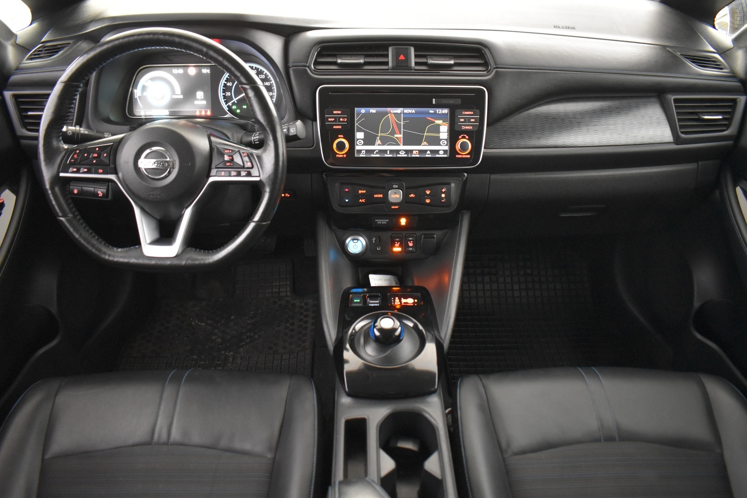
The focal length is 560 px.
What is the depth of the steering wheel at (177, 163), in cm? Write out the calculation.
Edges: (39, 148), (285, 148)
Actual size ≈ 38.1 cm
Size in the image = 285 − 39 = 246 px
Depth = focal length × actual size / size in the image = 560 × 38.1 / 246 = 86.7 cm
